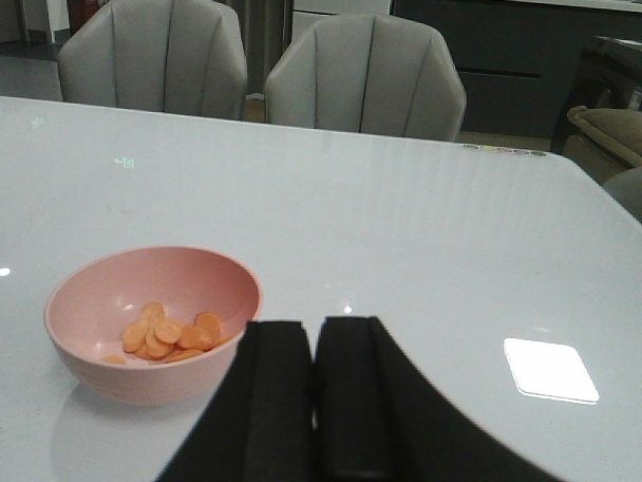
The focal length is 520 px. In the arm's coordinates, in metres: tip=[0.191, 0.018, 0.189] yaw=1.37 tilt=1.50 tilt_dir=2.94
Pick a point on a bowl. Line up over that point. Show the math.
Bowl: at (100, 299)
Going straight down, the gripper lands at: (314, 358)
Offset right in the picture ≈ -0.143 m
Offset up in the picture ≈ 0.214 m
Picture right, in the arm's axes = (cos(yaw), sin(yaw)) = (cos(1.37), sin(1.37)) = (0.199, 0.980)
Picture up, in the arm's axes = (-sin(yaw), cos(yaw)) = (-0.980, 0.199)
Move = offset right × picture right + offset up × picture up = -0.143 × (0.199, 0.980) + 0.214 × (-0.980, 0.199) = (-0.238, -0.098) m
Target = tip + move = (0.191, 0.018) + (-0.238, -0.098) = (-0.047, -0.080) m
Length of the move = √((-0.238)² + (-0.098)²) = 0.257 m
Already lined up (within 0.02 m)? 0.257 ≥ 0.02, so no
